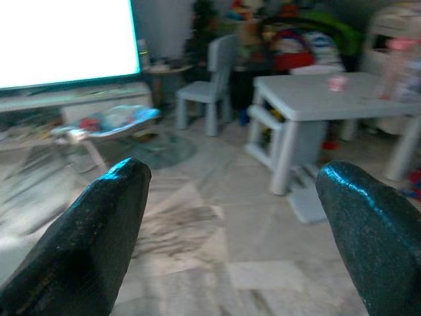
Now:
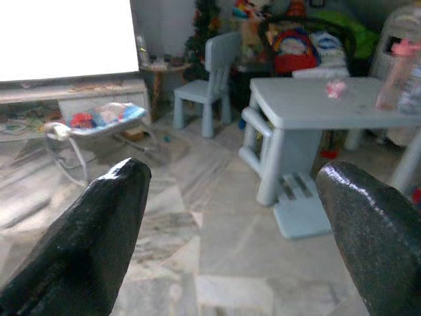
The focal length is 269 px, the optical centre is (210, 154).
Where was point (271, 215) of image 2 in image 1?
[286, 204]
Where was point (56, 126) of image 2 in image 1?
[69, 131]
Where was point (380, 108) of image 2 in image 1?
[381, 98]
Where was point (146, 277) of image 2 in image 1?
[180, 269]
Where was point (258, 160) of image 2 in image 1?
[267, 154]
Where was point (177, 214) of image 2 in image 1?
[198, 209]
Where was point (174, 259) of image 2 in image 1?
[203, 250]
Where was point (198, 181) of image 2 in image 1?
[211, 177]
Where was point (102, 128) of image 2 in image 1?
[120, 129]
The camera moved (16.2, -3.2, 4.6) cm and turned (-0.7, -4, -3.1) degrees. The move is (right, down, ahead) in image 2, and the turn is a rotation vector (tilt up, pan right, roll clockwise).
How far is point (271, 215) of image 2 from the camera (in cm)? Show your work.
Match in image 1: (286, 204)
Lens distortion: small
Without the rotation = (286, 204) rotated by (0.7, 4, 3.1) degrees = (304, 206)
Parallax in x = 304 − 271 = 33 px
Pixels from centre = 304 − 210 = 94 px
Depth = (focal length × move right − pixels from centre × move ahead) / parallax = (269 × 16.2 − 94 × 4.6) / 33 = (4357.8 − 432.4) / 33 = 3925.4 / 33 = 119.0 cm
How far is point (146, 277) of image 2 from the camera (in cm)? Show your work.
Match in image 1: (180, 269)
Lens distortion: small
Without the rotation = (180, 269) rotated by (0.7, 4, 3.1) degrees = (193, 263)
Parallax in x = 193 − 146 = 47 px
Pixels from centre = 193 − 210 = -17 px
Depth = (focal length × move right − pixels from centre × move ahead) / parallax = (269 × 16.2 − (-17) × 4.6) / 47 = (4357.8 − (-78.2)) / 47 = 4436 / 47 = 94.4 cm
